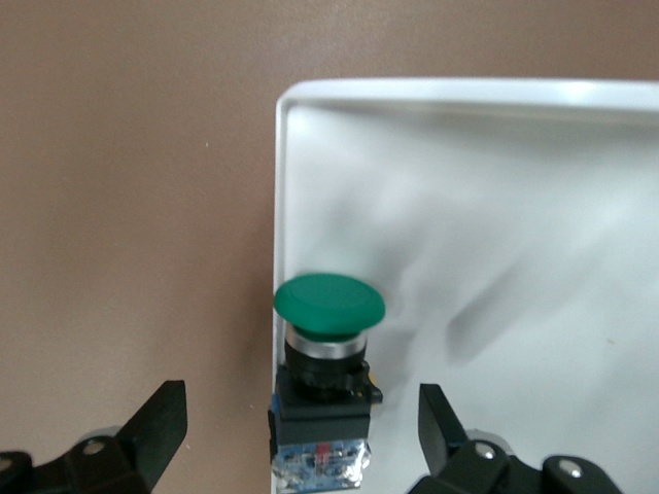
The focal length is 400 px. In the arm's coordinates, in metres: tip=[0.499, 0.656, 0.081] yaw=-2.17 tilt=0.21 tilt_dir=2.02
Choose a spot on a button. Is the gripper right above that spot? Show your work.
Button: at (327, 386)
Going straight down, the gripper lands at: (305, 393)
Gap right in the image ~ 0.010 m
Gap up in the image ~ 0.012 m
Image right, in the arm's axes = (cos(yaw), sin(yaw)) = (cos(-2.17), sin(-2.17)) = (-0.564, -0.826)
Image up, in the arm's axes = (-sin(yaw), cos(yaw)) = (0.826, -0.564)
Move = gap right * image right + gap up * image up = 0.010 * (-0.564, -0.826) + 0.012 * (0.826, -0.564) = (0.004, -0.015) m
Goal = tip + move = (0.499, 0.656) + (0.004, -0.015) = (0.503, 0.641) m
Distance to move = sqrt(0.004**2 + (-0.015)**2) = 0.016 m
Lined up (within 0.02 m)? 0.016 < 0.02, so yes
